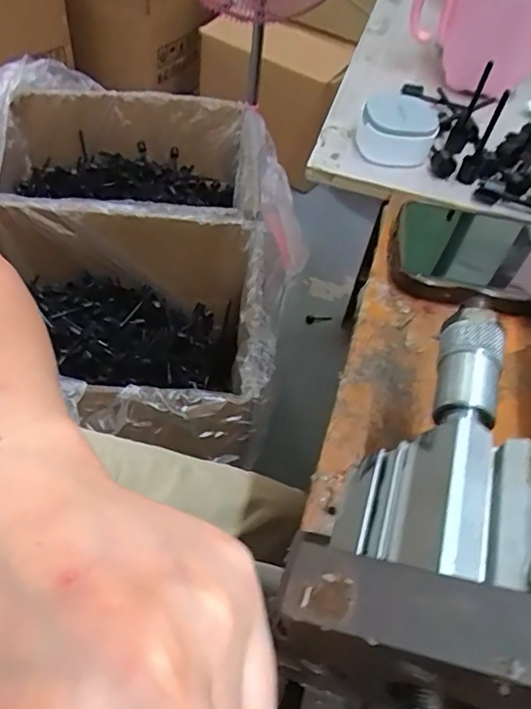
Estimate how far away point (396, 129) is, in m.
0.396
